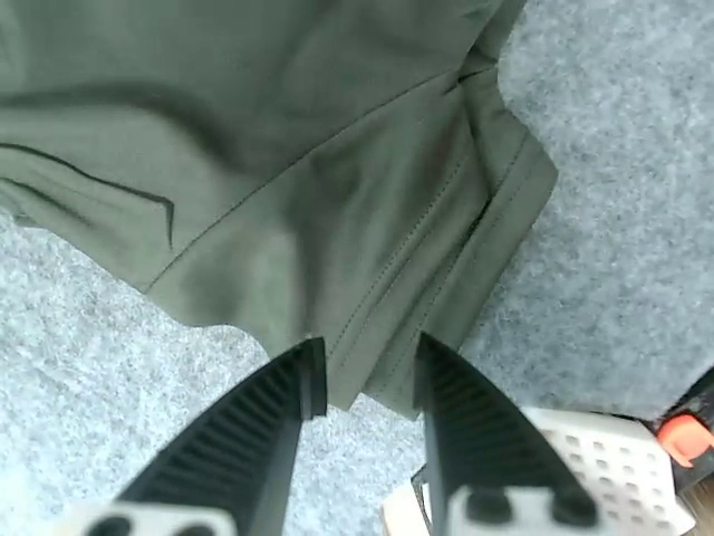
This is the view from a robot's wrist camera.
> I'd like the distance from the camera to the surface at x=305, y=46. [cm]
In this image, the depth of the surface at x=305, y=46 is roughly 17cm.
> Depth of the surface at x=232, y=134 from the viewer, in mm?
Along the camera's viewing axis, the surface at x=232, y=134 is 183mm out.
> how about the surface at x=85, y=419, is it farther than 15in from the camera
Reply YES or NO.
NO
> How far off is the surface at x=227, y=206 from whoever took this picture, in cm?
From the viewpoint of this photo, the surface at x=227, y=206 is 19cm away.
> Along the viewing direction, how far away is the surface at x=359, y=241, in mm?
Along the camera's viewing axis, the surface at x=359, y=241 is 191mm out.
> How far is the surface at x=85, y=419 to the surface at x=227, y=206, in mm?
Straight-line distance, the surface at x=85, y=419 to the surface at x=227, y=206: 124mm.
